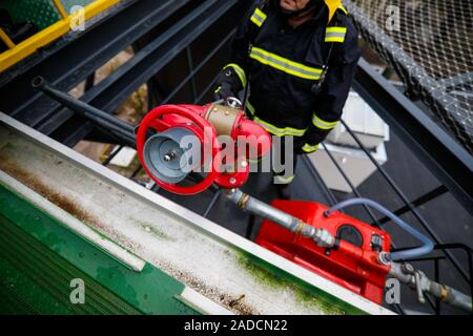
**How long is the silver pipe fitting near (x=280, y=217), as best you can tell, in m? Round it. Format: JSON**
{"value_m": 0.6}

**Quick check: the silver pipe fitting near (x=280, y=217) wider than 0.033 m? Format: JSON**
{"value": true}

